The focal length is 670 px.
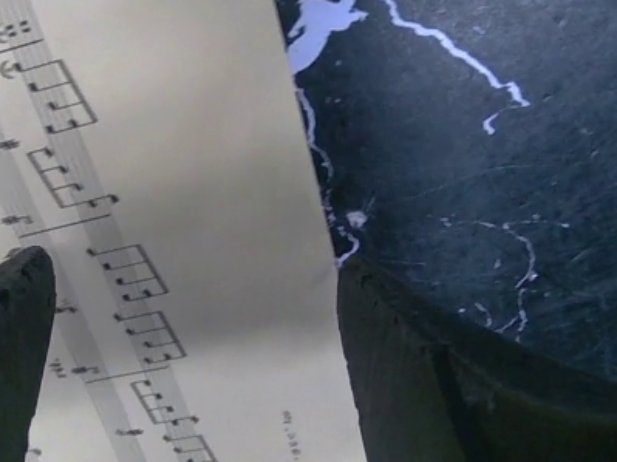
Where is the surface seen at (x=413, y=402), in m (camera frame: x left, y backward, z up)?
(-0.015, -0.101, -0.024)

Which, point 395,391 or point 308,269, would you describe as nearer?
point 395,391

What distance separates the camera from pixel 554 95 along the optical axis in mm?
148

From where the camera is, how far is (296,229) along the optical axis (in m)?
0.158

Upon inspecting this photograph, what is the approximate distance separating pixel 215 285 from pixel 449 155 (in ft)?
0.203

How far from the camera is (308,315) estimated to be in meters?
0.170

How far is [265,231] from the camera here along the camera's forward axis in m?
0.158

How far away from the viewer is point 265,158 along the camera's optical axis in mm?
149

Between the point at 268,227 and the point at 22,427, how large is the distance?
2.69 inches

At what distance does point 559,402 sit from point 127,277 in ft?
0.363

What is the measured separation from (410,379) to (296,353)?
7.6 cm

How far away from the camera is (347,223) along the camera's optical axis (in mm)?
158

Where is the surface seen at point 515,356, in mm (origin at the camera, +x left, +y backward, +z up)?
(-27, -95, -16)

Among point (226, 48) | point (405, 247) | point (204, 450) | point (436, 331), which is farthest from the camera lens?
point (204, 450)

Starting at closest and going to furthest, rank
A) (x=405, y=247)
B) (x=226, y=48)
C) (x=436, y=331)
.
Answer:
1. (x=436, y=331)
2. (x=226, y=48)
3. (x=405, y=247)

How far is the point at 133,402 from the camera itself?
17.9 cm

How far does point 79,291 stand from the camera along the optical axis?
16.1 centimetres

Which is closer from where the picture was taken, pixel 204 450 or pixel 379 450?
pixel 379 450

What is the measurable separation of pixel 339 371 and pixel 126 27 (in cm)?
10.2

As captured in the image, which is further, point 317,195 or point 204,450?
point 204,450

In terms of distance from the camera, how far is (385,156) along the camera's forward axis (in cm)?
15.1

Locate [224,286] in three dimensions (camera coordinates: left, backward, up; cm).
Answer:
(2.1, -16.4, -1.4)
